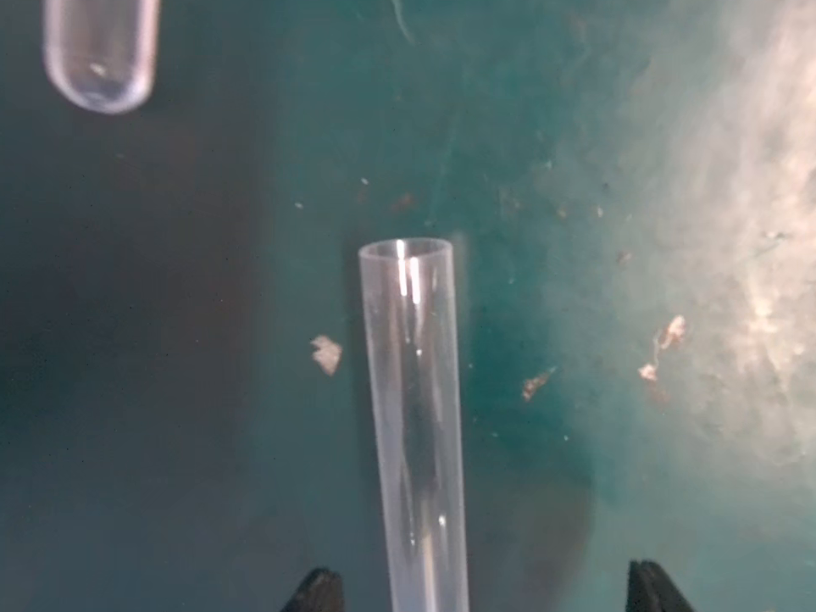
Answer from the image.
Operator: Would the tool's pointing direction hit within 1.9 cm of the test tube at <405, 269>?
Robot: No
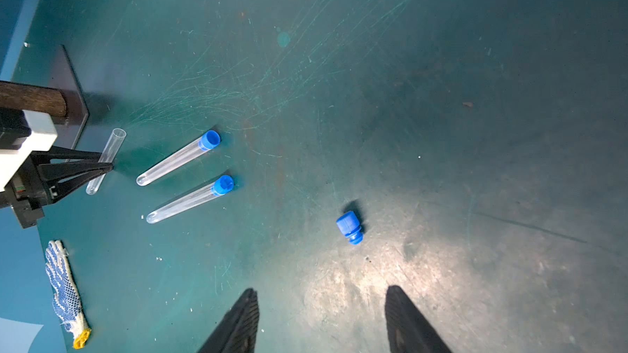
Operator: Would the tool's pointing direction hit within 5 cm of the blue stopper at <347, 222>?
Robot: Yes
